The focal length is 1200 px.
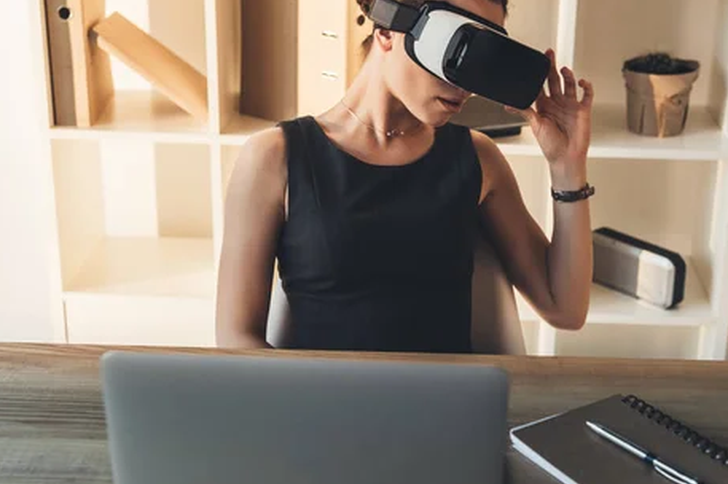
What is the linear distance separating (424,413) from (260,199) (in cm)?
79

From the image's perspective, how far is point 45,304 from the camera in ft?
10.0

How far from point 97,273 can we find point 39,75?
493mm

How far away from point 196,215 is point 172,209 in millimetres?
59

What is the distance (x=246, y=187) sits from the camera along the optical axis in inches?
66.1

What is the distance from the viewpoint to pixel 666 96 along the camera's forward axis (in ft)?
8.02

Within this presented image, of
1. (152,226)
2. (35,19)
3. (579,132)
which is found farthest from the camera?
(152,226)

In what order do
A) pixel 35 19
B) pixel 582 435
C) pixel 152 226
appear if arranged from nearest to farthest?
pixel 582 435 → pixel 35 19 → pixel 152 226

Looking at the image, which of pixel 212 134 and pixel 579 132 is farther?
pixel 212 134

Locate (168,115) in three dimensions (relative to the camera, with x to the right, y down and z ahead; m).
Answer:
(-0.43, -0.28, 2.63)

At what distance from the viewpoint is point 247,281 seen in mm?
1684

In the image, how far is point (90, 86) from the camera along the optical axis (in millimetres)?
2492

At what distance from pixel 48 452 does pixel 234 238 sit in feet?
1.63

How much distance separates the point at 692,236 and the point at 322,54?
102 cm

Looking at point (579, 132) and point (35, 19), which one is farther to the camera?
point (35, 19)

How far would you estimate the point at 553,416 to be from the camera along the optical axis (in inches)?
51.9

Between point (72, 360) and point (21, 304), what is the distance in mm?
1676

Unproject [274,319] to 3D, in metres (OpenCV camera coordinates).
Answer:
(-0.13, 0.11, 1.75)

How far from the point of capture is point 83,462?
1242mm

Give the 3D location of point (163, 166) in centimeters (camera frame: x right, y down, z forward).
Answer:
(-48, -18, 289)

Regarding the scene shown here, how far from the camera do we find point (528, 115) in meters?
1.70

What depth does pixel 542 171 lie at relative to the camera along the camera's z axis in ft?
9.02
